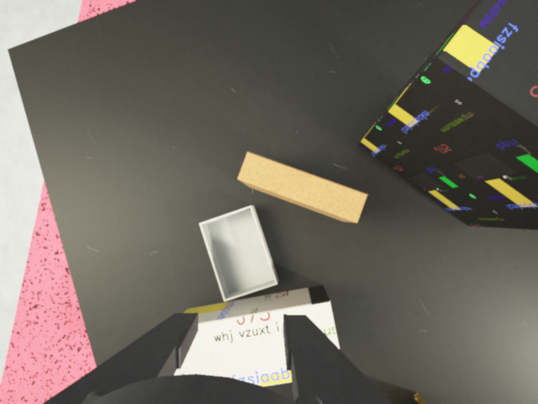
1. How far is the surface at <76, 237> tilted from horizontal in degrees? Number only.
0
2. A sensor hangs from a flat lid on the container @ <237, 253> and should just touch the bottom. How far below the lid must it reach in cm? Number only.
1.5
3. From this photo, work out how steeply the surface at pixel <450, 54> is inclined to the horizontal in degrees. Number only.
0
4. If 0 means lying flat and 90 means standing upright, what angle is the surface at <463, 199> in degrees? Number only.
90
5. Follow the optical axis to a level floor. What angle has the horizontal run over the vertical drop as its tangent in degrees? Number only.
5
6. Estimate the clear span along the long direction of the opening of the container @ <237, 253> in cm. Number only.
6.1
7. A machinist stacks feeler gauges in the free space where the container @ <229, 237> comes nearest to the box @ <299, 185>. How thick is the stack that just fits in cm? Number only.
1.3
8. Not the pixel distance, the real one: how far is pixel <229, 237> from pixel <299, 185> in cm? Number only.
9.1
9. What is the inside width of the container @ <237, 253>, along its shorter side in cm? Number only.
4.1
